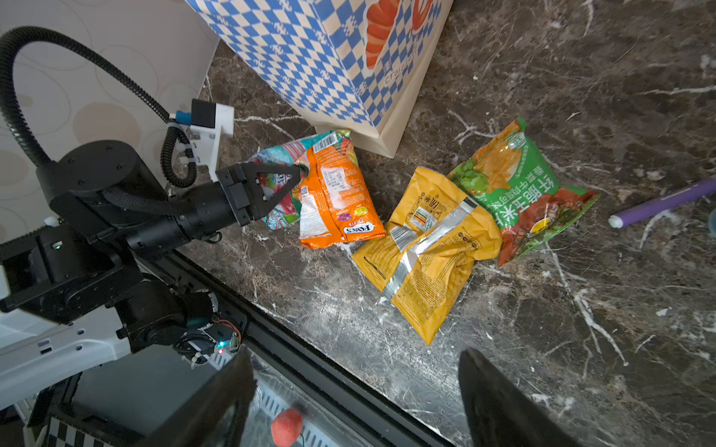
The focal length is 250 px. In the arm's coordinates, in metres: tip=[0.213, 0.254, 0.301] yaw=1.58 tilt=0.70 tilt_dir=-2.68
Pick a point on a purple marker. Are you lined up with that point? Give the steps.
Purple marker: pixel (635, 215)
Where the gripper would land if it went straight down: (422, 294)
Offset right in the picture: about 0.239 m
Offset up in the picture: about 0.091 m
Picture right, in the arm's axes = (cos(yaw), sin(yaw)) = (cos(1.58), sin(1.58)) = (-0.009, 1.000)
Picture up, in the arm's axes = (-sin(yaw), cos(yaw)) = (-1.000, -0.009)
Move = offset right * picture right + offset up * picture up = 0.239 * (-0.009, 1.000) + 0.091 * (-1.000, -0.009) = (-0.093, 0.238) m
Target = tip + move = (0.213, 0.254) + (-0.093, 0.238) = (0.120, 0.492) m
Distance to move = sqrt((-0.093)^2 + 0.238^2) = 0.256 m
Lined up (within 0.02 m)? 0.256 >= 0.02, so no
